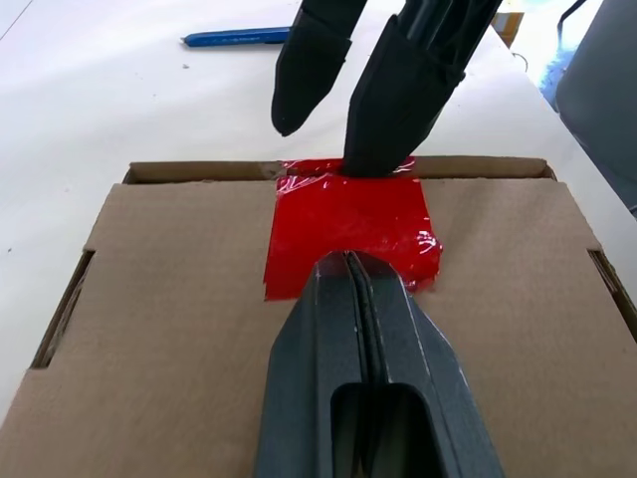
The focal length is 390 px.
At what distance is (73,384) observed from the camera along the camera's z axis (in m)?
0.088

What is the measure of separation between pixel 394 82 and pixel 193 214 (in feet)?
0.226

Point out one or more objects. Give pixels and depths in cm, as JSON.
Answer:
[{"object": "red tape", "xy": [348, 224], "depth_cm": 11.3}]

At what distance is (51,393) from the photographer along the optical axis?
8.6 centimetres

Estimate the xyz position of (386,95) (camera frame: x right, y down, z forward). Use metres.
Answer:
(0.018, -0.040, 0.105)

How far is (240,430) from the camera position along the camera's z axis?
8.0 centimetres

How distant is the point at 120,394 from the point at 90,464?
0.047 feet

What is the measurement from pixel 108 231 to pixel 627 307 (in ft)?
0.468

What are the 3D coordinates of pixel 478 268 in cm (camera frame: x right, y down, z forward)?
(4.4, 0.7, 10.8)

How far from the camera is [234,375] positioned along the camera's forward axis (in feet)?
0.290

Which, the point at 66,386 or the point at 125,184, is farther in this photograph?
the point at 125,184

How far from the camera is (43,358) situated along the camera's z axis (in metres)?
0.092

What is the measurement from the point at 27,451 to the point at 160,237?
0.190 ft

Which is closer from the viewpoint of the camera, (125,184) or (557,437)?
(557,437)

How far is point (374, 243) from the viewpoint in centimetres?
10.8

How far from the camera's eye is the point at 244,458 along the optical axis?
75 millimetres

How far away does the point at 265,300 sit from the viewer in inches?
3.96
